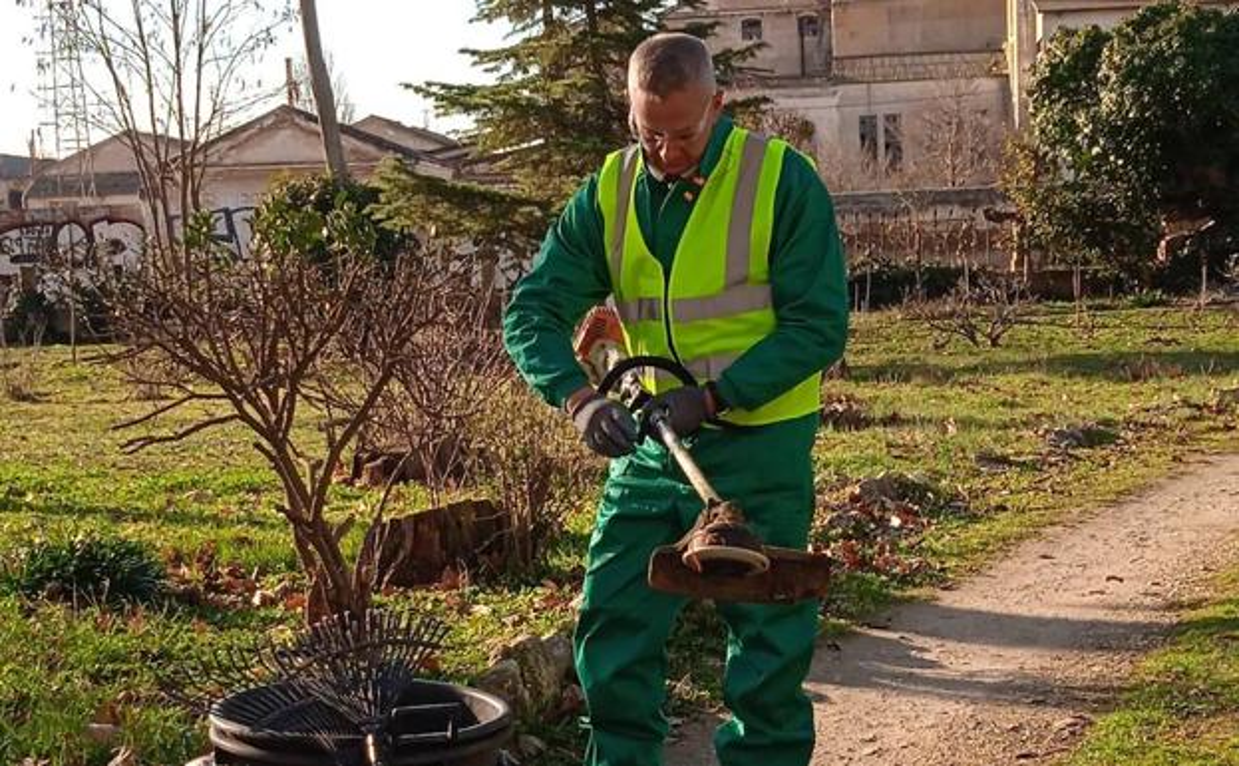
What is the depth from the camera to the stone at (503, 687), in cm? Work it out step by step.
Edges: (480, 673), (529, 710)
True size across the line of sight ≈ 21.1 cm
Size in pixels = sqrt((529 - 480)^2 + (710 - 673)^2) = 61 px
Focal length ≈ 1830 px
Depth = focal length * true size / size in pixels = 1830 * 21.1 / 61 = 633.0 cm
